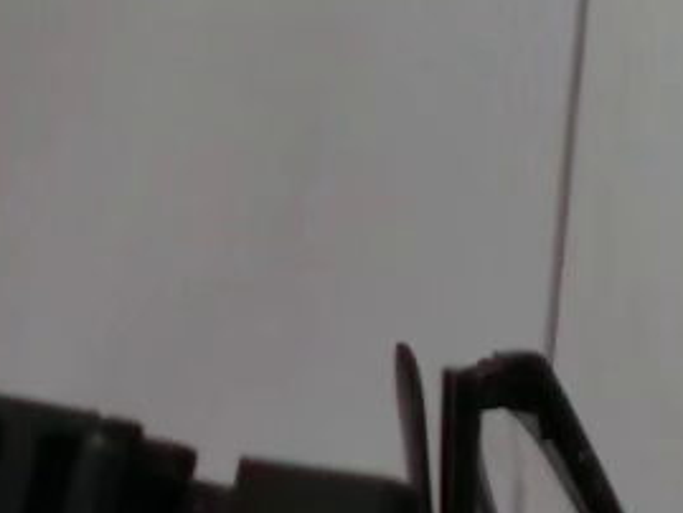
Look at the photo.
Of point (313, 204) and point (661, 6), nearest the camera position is point (661, 6).
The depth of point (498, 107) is 18.7 inches.
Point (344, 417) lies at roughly 21.0 inches from the camera.
